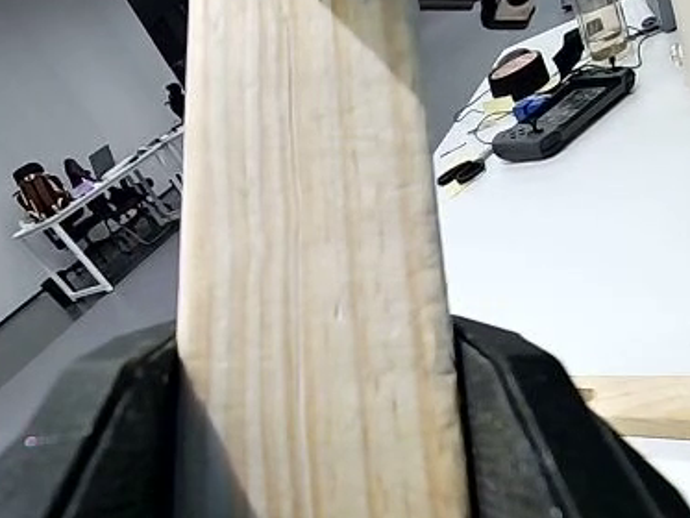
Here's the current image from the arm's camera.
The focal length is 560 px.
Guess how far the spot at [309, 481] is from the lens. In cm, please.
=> Approximately 7.1 centimeters.
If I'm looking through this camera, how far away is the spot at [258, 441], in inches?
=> Approximately 2.9 inches.
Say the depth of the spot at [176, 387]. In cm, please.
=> Approximately 7.6 centimeters.
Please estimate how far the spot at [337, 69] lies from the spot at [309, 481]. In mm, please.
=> Approximately 67 millimeters.
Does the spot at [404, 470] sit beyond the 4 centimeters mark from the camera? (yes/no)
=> Yes.
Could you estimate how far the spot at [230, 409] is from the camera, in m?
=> Approximately 0.075 meters.
